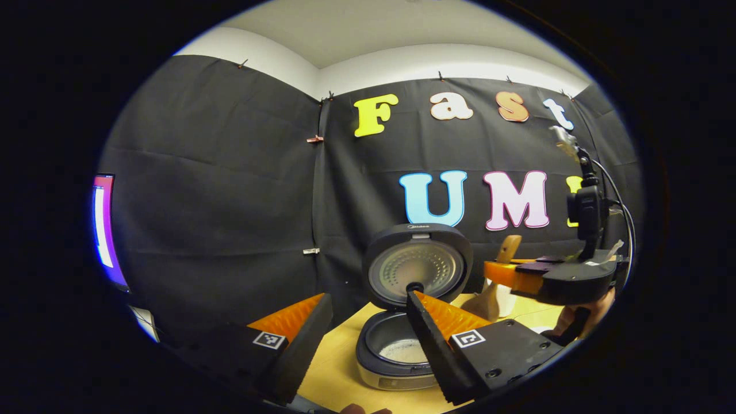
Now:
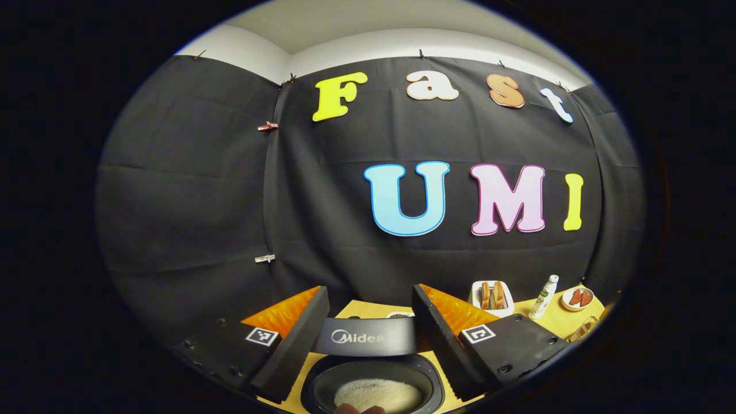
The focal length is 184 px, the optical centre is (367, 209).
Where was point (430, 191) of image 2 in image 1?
[452, 195]
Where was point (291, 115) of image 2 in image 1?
[334, 129]
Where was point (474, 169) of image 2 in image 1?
[486, 176]
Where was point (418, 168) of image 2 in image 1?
[442, 176]
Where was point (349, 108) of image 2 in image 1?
[385, 126]
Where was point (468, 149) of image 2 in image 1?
[482, 160]
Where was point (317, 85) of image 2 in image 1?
[355, 104]
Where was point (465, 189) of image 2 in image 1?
[480, 192]
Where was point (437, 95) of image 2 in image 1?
[455, 115]
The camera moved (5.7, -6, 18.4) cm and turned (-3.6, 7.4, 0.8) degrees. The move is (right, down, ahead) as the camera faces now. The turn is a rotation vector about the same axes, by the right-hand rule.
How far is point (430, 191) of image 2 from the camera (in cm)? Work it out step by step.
Same point in image 1: (452, 195)
Lens distortion: small
Without the rotation = (452, 195) rotated by (3.6, -7.4, -0.8) degrees = (425, 183)
Parallax in y = 183 − 191 = -8 px, too small to triangulate
Estimated depth ≈ 68.2 cm
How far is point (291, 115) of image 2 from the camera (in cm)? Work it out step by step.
Same point in image 1: (334, 129)
Lens distortion: too large to triangulate
Estimated depth ≈ 82.5 cm
